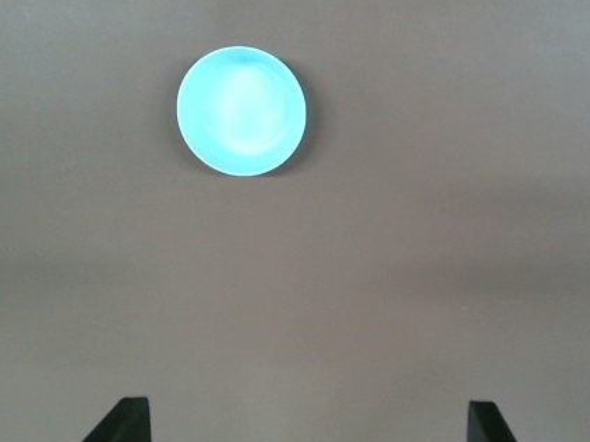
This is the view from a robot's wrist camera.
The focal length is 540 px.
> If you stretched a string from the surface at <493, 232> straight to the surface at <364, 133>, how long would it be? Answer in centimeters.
Roughly 17.8cm in a straight line.
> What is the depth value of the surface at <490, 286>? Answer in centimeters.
The surface at <490, 286> sits about 58.7cm away.
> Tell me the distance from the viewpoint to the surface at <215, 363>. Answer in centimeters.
Approximately 62.5cm.
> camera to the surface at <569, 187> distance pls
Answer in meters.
Looks like 0.554m.
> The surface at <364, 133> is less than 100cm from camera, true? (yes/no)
Yes
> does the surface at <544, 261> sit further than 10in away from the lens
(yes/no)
Yes
